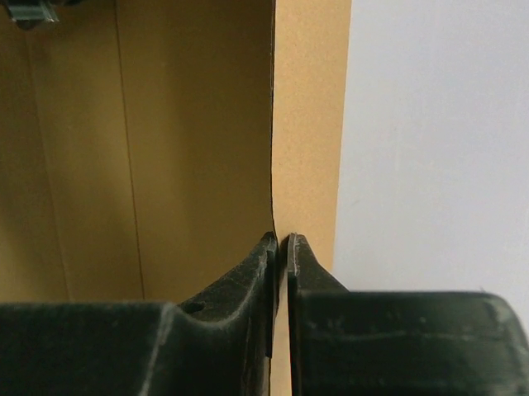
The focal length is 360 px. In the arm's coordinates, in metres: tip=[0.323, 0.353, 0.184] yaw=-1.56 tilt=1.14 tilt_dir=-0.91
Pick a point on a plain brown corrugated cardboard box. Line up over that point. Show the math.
Plain brown corrugated cardboard box: at (112, 167)
Spot straight below the gripper: (66, 188)
Error right in the image ≈ 0.019 m
Error up in the image ≈ 0.013 m
Image right, in the arm's axes = (cos(yaw), sin(yaw)) = (cos(-1.56), sin(-1.56)) = (0.011, -1.000)
Image up, in the arm's axes = (-sin(yaw), cos(yaw)) = (1.000, 0.011)
Move = error right × image right + error up × image up = 0.019 × (0.011, -1.000) + 0.013 × (1.000, 0.011) = (0.013, -0.019) m
Target = tip + move = (0.323, 0.353) + (0.013, -0.019) = (0.336, 0.334) m
Length of the move = √(0.013² + (-0.019)²) = 0.023 m
Lined up already (within 0.02 m)? 0.023 ≥ 0.02, so no
